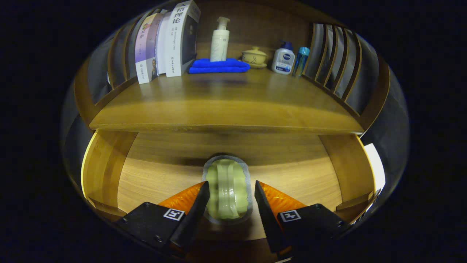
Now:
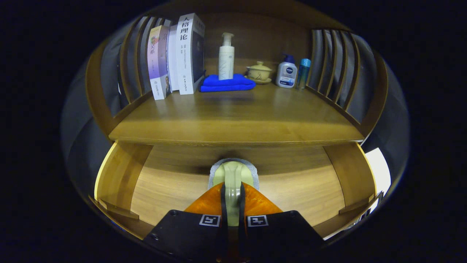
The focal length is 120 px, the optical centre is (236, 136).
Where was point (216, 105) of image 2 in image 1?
[205, 86]
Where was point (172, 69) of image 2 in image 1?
[159, 52]
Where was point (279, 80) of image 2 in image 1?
[275, 66]
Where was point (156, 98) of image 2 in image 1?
[140, 81]
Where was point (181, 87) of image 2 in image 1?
[168, 69]
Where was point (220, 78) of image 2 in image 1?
[212, 60]
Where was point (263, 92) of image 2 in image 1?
[258, 76]
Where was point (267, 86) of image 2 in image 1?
[262, 71]
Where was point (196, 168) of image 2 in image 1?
[182, 159]
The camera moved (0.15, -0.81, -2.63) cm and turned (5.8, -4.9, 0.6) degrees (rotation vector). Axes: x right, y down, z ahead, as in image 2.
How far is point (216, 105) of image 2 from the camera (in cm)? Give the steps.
Same point in image 1: (205, 86)
Lens distortion: too large to triangulate
Estimated depth ≈ 20.9 cm
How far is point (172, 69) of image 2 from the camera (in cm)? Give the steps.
Same point in image 1: (159, 52)
Lens distortion: too large to triangulate
Estimated depth ≈ 21.6 cm
